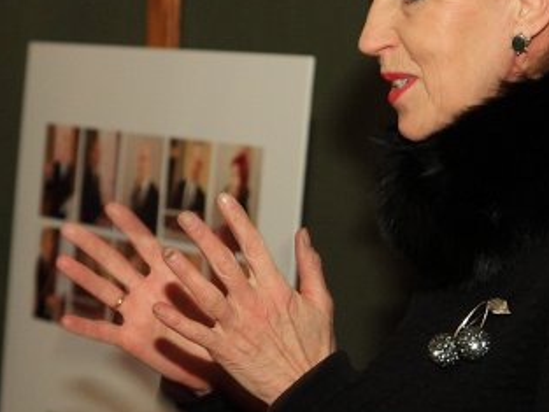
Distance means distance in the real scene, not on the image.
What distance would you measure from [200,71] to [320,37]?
0.32 meters

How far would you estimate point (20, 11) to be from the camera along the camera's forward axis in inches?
122

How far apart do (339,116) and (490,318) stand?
1.27m

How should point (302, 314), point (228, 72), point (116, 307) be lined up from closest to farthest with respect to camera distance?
point (302, 314)
point (116, 307)
point (228, 72)

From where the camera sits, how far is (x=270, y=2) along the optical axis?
2695 mm

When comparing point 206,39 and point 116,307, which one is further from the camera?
point 206,39

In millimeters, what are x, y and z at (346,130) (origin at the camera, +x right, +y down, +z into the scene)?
(128, -134, 2611)

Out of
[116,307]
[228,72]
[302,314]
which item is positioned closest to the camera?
[302,314]

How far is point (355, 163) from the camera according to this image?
261cm

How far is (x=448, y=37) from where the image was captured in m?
1.45

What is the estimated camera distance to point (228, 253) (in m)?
1.28

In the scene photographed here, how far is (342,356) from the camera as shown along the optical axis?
1284 mm

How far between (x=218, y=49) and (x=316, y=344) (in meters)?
1.53

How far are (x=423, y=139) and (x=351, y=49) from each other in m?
1.11

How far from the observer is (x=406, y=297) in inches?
101

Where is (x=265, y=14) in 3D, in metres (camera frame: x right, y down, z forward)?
(-0.02, -0.35, 2.70)

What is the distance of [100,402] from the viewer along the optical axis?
255 cm

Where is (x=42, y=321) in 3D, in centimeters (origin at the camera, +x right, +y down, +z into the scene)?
(-42, 21, 266)

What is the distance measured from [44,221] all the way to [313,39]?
591 mm

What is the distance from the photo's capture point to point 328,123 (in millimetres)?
2631

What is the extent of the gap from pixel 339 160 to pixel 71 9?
0.74 m

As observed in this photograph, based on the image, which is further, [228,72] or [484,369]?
[228,72]
